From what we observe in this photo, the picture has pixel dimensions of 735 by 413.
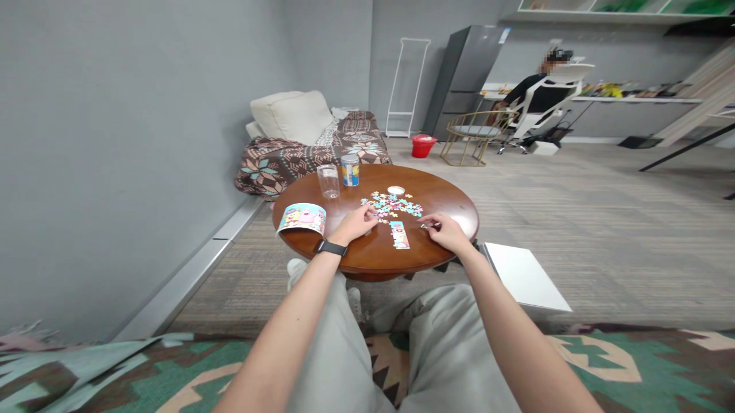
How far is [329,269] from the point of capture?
1.026 feet

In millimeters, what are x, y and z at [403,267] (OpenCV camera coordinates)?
(79, 161, 358)

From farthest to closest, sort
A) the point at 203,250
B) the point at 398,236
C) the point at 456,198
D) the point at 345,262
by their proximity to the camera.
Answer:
the point at 203,250, the point at 456,198, the point at 398,236, the point at 345,262

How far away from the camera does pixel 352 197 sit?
1.936 feet

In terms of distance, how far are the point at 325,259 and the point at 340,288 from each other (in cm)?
14.2

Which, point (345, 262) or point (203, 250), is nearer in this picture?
point (345, 262)

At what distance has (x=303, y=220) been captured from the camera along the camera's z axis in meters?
0.394

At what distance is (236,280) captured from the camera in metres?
0.871

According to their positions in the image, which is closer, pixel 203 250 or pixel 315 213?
pixel 315 213

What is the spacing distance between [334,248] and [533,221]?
1.645 m

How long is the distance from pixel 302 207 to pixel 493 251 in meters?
0.962

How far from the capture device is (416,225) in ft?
1.472

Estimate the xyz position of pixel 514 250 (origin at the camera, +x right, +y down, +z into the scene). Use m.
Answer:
(0.753, 0.288, 0.895)

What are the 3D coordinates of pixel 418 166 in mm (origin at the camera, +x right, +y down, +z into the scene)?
(640, -640, 2101)

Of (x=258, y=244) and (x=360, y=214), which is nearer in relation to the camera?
(x=360, y=214)

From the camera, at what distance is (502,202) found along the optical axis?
1.529 meters

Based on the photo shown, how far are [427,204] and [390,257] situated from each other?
25.3cm

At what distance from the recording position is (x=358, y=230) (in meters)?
0.376

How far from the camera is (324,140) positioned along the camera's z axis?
1.607 m

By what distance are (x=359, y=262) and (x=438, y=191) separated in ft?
1.327

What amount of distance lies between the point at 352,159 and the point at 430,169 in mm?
1782

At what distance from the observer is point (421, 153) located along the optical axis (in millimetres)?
2236

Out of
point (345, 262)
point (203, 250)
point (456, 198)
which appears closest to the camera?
point (345, 262)
